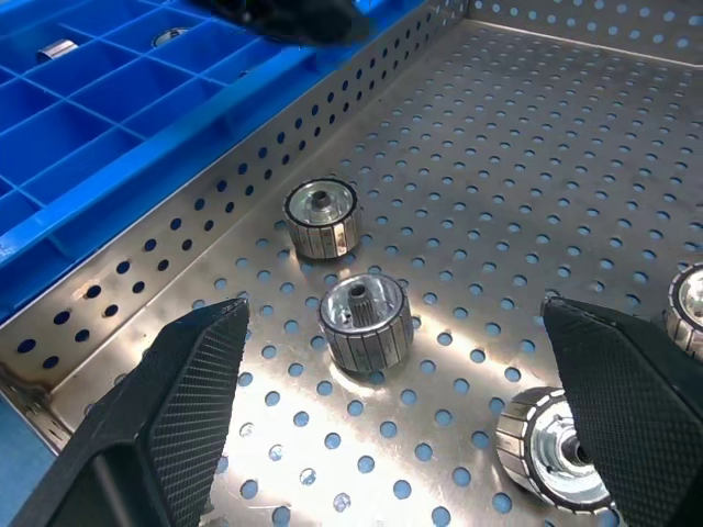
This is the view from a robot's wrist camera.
Tell me how far into the scene point (345, 195) sits, measured from the camera.

~24.4 cm.

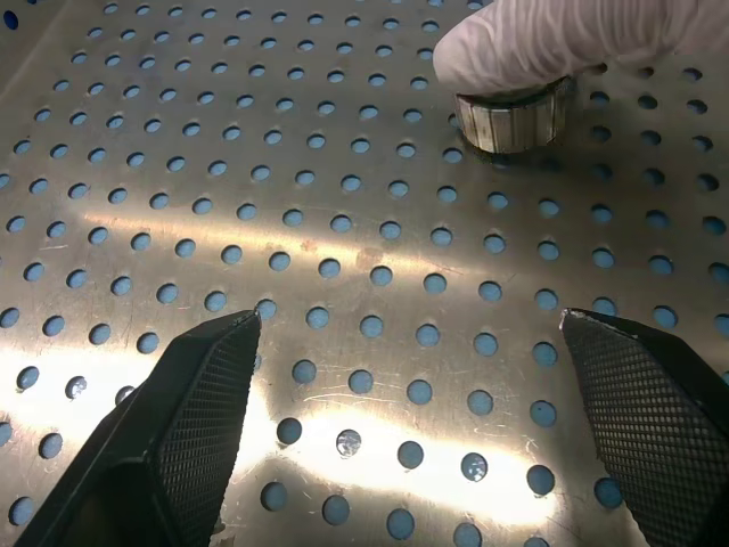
Tell me how far into the scene point (540, 407) sits, measured from the camera.

~10.9 cm.

